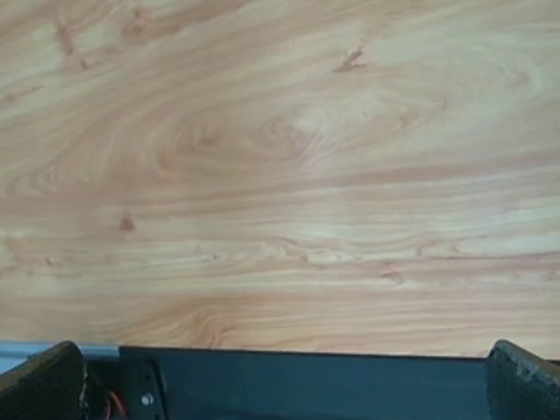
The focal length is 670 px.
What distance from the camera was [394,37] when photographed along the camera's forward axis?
0.425m

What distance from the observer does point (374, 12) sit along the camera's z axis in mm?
430

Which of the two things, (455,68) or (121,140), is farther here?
(121,140)

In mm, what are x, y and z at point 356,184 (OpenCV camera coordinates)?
(53, -17, 461)

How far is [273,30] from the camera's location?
18.67 inches

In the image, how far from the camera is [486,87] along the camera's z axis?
0.399 metres

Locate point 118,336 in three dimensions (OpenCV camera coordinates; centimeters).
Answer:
(-15.6, 12.2, 64.1)

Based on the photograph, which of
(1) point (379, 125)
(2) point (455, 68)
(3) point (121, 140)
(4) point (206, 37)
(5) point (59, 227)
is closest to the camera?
(2) point (455, 68)

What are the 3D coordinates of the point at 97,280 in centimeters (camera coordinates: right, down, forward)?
(-17.5, 6.8, 64.1)

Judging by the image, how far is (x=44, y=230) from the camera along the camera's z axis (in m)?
0.673

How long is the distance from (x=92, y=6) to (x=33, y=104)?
0.125 metres

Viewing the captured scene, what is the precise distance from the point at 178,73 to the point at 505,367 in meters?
0.435

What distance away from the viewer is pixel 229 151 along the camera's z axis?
1.700ft

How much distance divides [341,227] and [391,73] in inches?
4.36

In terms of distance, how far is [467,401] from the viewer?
1.449 ft

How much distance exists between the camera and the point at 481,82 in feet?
1.314

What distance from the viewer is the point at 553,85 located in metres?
0.378

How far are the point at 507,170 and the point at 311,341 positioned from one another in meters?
0.200

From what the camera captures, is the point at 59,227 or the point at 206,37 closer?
the point at 206,37

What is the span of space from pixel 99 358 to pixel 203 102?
291 mm

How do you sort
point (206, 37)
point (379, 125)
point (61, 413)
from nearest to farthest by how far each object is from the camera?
1. point (61, 413)
2. point (379, 125)
3. point (206, 37)

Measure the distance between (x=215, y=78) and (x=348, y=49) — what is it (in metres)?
0.114

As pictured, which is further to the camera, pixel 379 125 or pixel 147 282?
pixel 147 282
